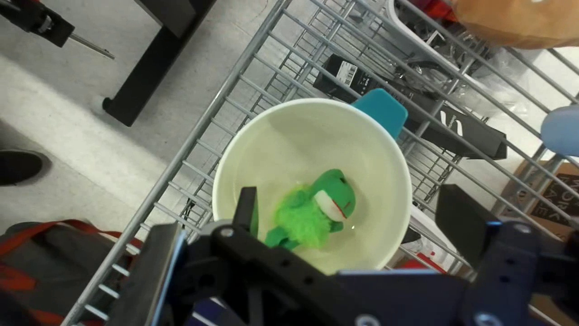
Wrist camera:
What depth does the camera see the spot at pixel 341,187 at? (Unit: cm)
22.9 centimeters
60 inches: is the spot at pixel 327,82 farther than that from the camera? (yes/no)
No
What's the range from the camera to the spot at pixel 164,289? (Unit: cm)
8.5 centimeters
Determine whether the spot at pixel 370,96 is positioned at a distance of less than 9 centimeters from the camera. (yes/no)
No
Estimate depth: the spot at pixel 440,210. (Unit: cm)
16.0 centimeters
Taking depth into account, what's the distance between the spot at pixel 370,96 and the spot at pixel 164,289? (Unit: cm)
15.9 centimeters
